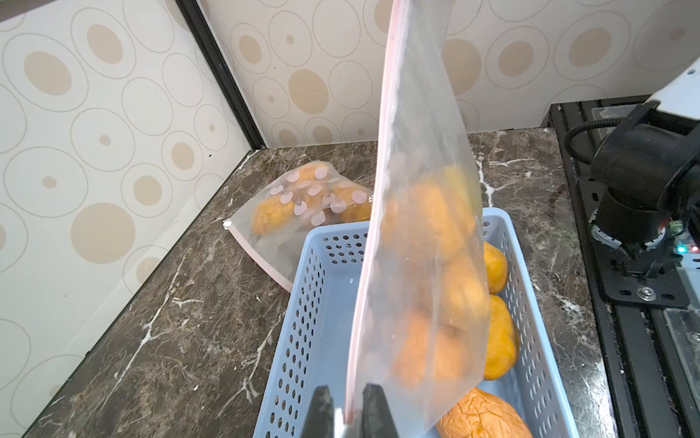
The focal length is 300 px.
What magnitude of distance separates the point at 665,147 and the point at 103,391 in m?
0.733

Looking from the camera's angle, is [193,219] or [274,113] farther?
[274,113]

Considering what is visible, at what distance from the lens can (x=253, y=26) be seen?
68.9 centimetres

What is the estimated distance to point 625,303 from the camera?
330 mm

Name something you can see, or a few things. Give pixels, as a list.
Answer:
- bag (425, 145)

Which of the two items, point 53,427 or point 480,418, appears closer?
point 480,418

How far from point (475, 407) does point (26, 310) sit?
2.105ft

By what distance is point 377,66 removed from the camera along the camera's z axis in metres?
0.664

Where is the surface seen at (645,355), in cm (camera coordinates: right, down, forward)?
(29.3, 12.7, 30.1)

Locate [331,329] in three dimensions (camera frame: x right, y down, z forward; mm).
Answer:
(-25, 140, 406)

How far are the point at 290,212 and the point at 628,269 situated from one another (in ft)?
1.496

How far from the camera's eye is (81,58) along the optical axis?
0.522 m

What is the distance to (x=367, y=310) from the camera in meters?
0.098

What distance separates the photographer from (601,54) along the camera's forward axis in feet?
1.768

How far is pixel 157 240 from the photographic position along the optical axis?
649 millimetres

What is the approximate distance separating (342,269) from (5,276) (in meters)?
0.497

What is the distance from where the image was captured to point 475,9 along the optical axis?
0.549 m

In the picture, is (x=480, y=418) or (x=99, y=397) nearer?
(x=480, y=418)
